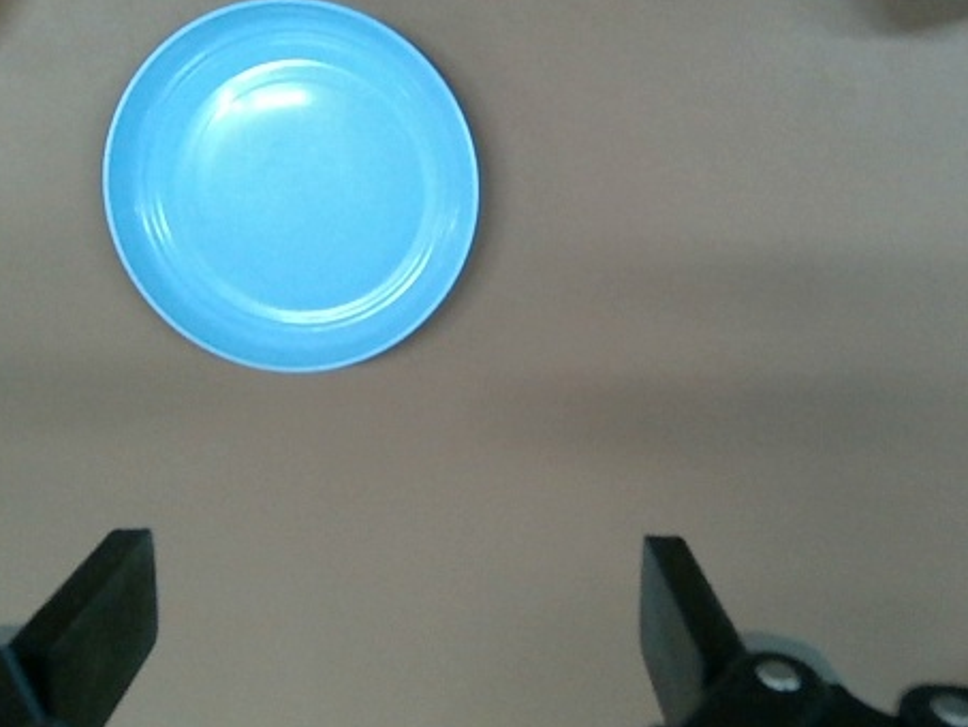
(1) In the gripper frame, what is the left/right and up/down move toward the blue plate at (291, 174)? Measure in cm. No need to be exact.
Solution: It's 8 centimeters left and 7 centimeters up.
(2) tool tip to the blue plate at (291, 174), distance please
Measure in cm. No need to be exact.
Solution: That's about 32 centimeters.
